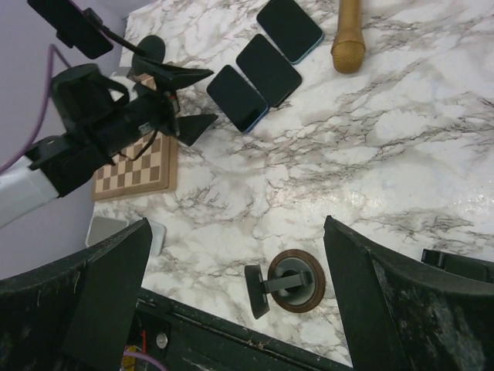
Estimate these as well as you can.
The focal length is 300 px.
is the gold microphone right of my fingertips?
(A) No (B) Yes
B

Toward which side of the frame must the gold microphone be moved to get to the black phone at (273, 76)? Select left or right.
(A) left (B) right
A

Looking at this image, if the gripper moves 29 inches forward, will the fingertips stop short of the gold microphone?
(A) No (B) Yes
A

